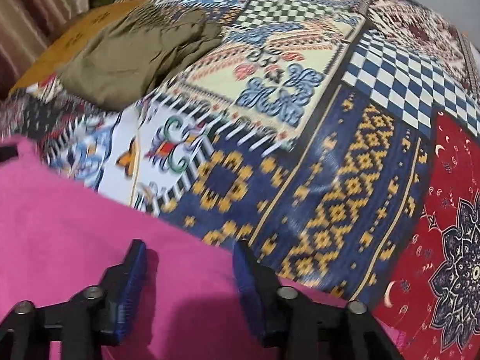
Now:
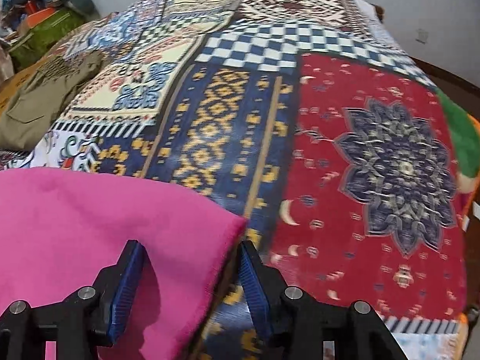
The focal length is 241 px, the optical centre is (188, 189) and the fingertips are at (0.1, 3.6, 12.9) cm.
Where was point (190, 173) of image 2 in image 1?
[323, 228]
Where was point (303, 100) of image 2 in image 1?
[433, 177]
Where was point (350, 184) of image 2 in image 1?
[437, 278]
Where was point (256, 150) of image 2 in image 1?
[385, 223]
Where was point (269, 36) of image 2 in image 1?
[407, 70]
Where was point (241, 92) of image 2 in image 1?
[386, 147]
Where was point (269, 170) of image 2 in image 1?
[388, 247]
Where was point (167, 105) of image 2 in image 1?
[311, 130]
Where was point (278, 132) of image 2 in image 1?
[408, 211]
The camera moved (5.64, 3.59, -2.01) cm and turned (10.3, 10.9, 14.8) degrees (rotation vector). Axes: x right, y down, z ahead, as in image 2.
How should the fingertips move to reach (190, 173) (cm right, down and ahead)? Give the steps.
Match in image 1: (323, 228)
Lens distortion: too large to triangulate
Estimated depth ≈ 14.6 cm
Right of the camera = (x - centre x) * depth / focal length = (190 - 188) * 14.6 / 241 = 0.1 cm
Down from the camera = (y - centre y) * depth / focal length = (173 - 189) * 14.6 / 241 = -1.0 cm
Offset = (right, down, depth) - fingertips = (0.1, -1.0, 14.6) - (0.1, 3.6, 12.9) = (0.0, -4.6, 1.7) cm
If I closed now, would that point be between the fingertips? no
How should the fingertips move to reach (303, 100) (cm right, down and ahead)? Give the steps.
Match in image 1: (433, 177)
Lens distortion: too large to triangulate
Estimated depth ≈ 15.0 cm
Right of the camera ≈ 8.3 cm
Down from the camera ≈ -6.3 cm
Offset = (right, down, depth) - fingertips = (8.3, -6.3, 15.0) - (0.1, 3.6, 12.9) = (8.2, -9.9, 2.1) cm
If I closed now, would that point be between the fingertips? no
